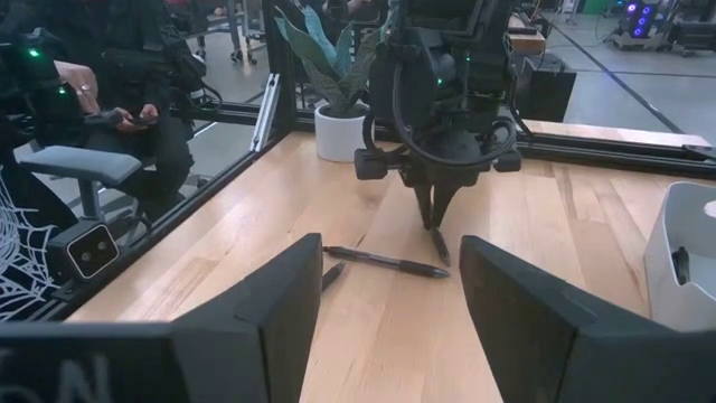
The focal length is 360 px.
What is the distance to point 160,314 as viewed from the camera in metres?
0.338

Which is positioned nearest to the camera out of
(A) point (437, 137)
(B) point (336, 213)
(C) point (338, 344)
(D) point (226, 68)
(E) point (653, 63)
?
(C) point (338, 344)

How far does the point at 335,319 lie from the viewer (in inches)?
13.05

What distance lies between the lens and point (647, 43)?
4412 millimetres

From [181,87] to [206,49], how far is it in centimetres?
436.3

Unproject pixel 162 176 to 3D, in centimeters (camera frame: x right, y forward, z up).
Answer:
(-77.8, 144.7, 9.4)

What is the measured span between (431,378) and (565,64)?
249.3 cm

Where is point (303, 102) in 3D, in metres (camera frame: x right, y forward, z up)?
(-0.102, 0.698, 0.187)

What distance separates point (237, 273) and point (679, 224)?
477 millimetres

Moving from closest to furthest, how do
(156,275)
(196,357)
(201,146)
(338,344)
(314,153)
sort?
1. (196,357)
2. (338,344)
3. (156,275)
4. (314,153)
5. (201,146)

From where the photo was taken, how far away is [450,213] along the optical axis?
1.554 feet

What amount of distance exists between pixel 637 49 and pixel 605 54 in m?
0.439

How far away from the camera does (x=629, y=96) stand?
324.1cm

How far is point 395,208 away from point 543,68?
2.100 metres

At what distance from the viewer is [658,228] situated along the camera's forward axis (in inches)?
14.39

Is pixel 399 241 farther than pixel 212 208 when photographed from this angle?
No

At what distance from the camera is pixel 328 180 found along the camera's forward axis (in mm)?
550

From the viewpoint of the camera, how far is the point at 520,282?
74 millimetres

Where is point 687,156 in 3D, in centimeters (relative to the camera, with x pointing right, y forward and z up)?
(52.8, 57.3, 7.0)

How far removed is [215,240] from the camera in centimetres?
43.0

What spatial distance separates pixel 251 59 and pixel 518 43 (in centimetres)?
324.9

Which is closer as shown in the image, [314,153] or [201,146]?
[314,153]

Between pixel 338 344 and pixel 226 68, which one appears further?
pixel 226 68
